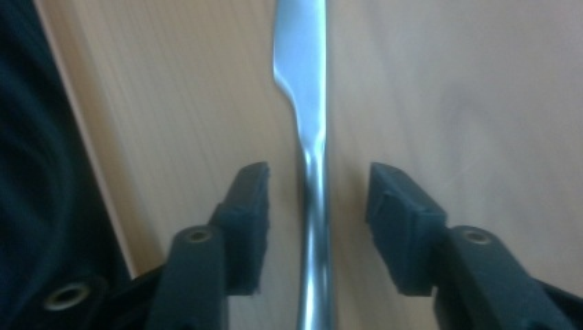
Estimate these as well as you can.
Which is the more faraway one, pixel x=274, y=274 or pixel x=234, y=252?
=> pixel x=274, y=274
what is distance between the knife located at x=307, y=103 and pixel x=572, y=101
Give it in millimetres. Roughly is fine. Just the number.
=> 103
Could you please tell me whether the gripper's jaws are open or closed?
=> The gripper's jaws are open, with a gap between them.
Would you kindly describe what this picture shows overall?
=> A shiny metal knife lies on a light wood-look surface, between the two black jaws of a gripper. Something dark that looks like fabric is visible beyond the edge of the surface on the left. The picture is slightly blurry.
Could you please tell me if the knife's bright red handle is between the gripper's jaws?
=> It is between them, but it's silver, not red.
